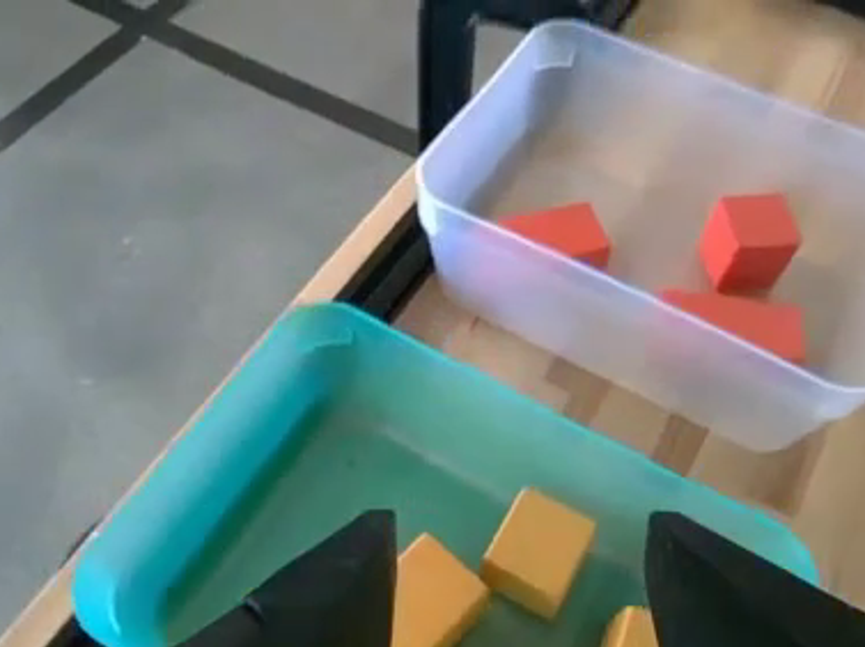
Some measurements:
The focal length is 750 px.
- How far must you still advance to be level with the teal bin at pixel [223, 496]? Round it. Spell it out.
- Fourteen centimetres
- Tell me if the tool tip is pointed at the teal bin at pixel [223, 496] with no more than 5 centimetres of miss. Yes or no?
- No
